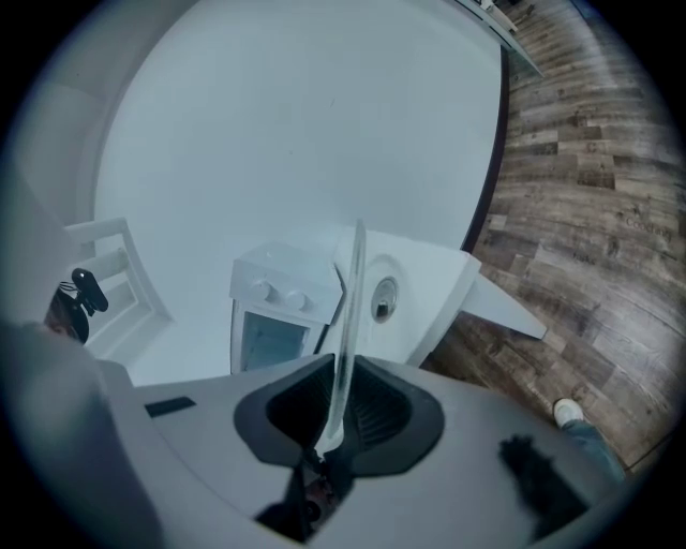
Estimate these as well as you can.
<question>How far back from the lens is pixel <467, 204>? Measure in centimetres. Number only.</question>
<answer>70.8</answer>
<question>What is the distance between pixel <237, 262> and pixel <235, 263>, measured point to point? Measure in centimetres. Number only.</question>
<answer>0.5</answer>
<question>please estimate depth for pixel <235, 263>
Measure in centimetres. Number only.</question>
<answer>28.8</answer>
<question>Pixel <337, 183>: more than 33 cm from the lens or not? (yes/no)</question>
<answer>Yes</answer>
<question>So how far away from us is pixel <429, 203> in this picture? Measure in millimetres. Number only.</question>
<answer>681</answer>
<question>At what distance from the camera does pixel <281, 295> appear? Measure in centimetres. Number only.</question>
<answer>33.0</answer>
